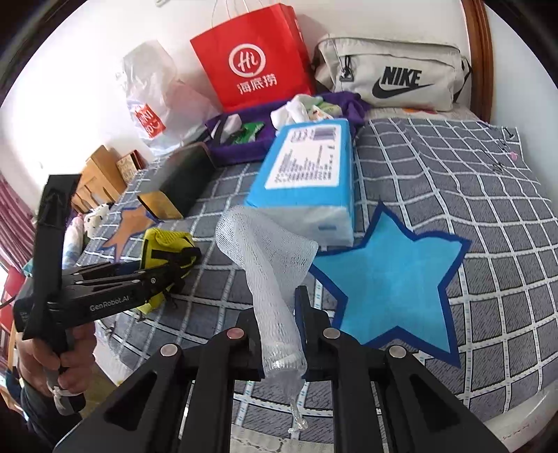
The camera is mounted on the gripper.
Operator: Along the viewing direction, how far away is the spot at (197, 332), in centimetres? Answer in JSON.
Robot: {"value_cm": 17.7}
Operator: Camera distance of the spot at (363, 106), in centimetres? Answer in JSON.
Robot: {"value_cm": 35.7}
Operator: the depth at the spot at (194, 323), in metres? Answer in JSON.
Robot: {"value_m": 0.185}
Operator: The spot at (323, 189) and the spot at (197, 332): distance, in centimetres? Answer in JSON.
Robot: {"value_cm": 17.1}
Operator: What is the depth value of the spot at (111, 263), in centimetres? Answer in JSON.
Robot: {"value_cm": 18.2}
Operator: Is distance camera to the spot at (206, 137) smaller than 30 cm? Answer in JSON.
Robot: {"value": false}
